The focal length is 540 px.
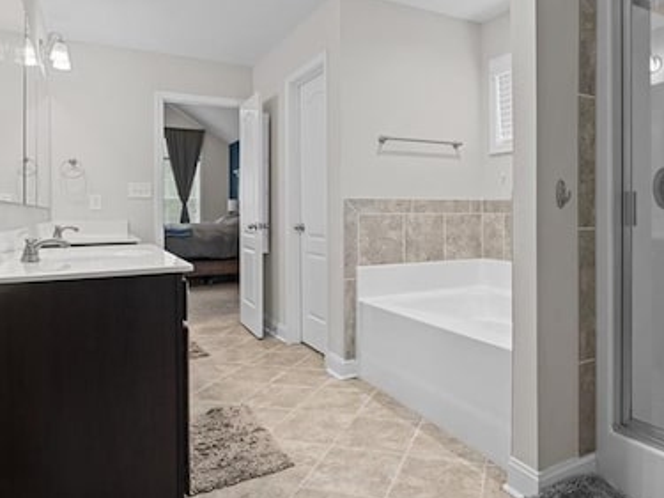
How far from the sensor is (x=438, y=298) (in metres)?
3.39

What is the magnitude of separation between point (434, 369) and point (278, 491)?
919 millimetres

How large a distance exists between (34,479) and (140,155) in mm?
3558

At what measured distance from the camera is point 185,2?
141 inches

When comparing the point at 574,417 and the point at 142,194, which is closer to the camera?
the point at 574,417

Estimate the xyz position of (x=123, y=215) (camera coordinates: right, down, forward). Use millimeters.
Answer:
(-1719, -302, 4739)

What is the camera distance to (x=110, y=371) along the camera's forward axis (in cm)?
170

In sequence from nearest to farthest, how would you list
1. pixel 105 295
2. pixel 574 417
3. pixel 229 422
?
pixel 105 295, pixel 574 417, pixel 229 422

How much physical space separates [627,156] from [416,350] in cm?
139

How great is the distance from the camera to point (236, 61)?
16.3ft

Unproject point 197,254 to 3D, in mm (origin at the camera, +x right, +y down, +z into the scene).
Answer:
(-1766, 42, 7536)

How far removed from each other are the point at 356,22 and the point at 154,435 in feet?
8.45

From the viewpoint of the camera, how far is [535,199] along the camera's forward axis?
1842 millimetres

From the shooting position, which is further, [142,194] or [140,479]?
[142,194]

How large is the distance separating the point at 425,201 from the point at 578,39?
1.77 meters

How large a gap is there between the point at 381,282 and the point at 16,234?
1.91m

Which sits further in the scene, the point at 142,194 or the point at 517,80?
the point at 142,194

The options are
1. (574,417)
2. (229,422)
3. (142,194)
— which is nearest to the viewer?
(574,417)

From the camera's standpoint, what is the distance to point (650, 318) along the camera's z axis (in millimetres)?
1974

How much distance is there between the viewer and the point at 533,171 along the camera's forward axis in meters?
1.84

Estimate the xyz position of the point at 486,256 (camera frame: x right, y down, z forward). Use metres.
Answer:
(1.10, 0.05, 3.72)

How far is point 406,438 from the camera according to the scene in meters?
2.50

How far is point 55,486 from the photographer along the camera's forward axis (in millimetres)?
1651
